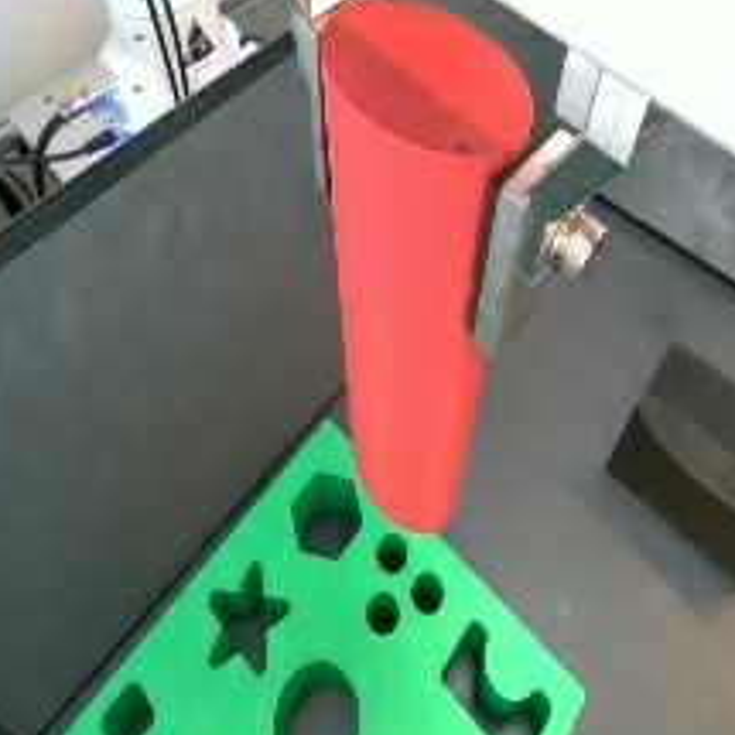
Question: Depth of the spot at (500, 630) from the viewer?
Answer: Approximately 35 cm.

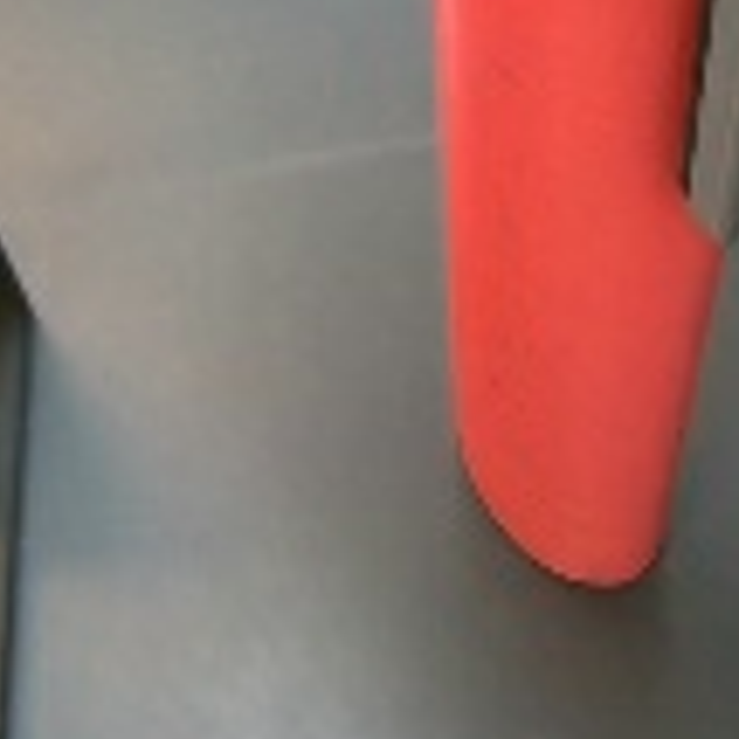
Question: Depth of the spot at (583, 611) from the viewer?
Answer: Approximately 23 cm.

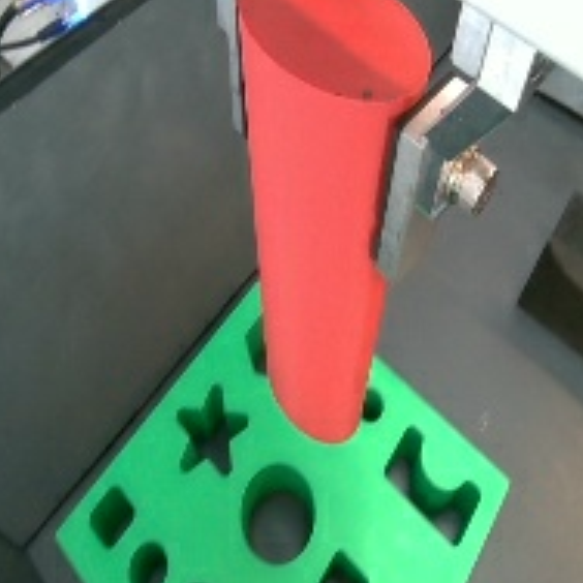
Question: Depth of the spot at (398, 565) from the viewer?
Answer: Approximately 33 cm.

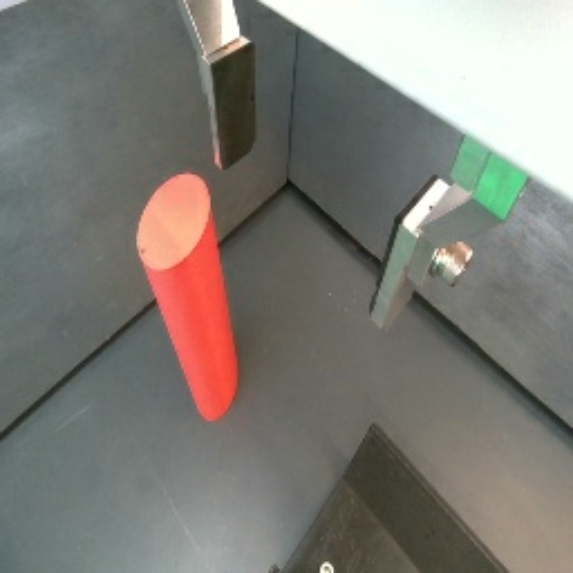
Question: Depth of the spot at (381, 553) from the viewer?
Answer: Approximately 24 cm.

